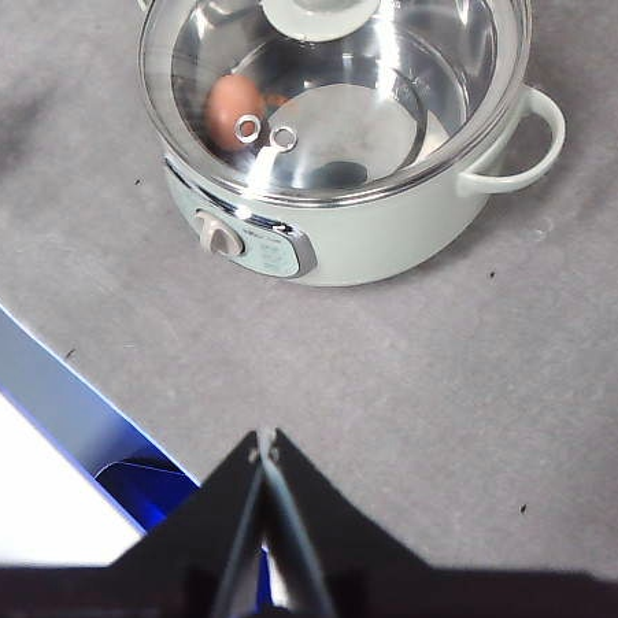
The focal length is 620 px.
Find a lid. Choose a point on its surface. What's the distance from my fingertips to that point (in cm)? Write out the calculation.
Where the fingertips would meet: pixel (265, 446), depth ≈ 13.4 cm
Lid: pixel (292, 113), depth ≈ 49.7 cm
Ahead = object depth - fingertip depth = 49.7 - 13.4 = 36.3 cm
Right of the fingertips ≈ 2.2 cm
Down from the fingertips ≈ -19.8 cm
Total distance = sqrt(ahead^2 + right^2 + down^2) = sqrt(36.3^2 + 2.2^2 + (-19.8)^2) = 41.4 cm
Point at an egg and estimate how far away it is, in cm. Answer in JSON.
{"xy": [235, 96], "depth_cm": 43.6}
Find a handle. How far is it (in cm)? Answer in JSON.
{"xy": [536, 103], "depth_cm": 36.5}
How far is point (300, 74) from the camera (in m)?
0.495
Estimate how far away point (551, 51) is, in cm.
51.0
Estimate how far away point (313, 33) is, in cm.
34.6
